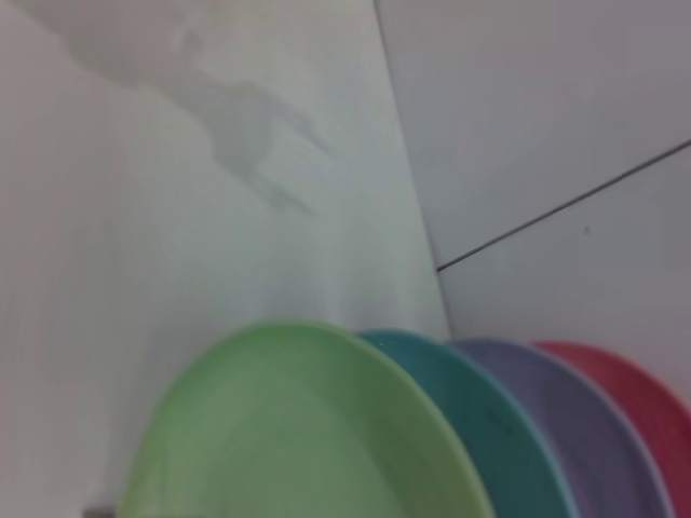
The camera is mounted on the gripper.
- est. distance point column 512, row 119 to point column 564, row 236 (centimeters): 11.4
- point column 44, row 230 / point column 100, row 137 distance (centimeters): 7.5
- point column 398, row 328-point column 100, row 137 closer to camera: point column 100, row 137
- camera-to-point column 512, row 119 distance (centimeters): 53.8
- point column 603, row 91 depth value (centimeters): 48.0
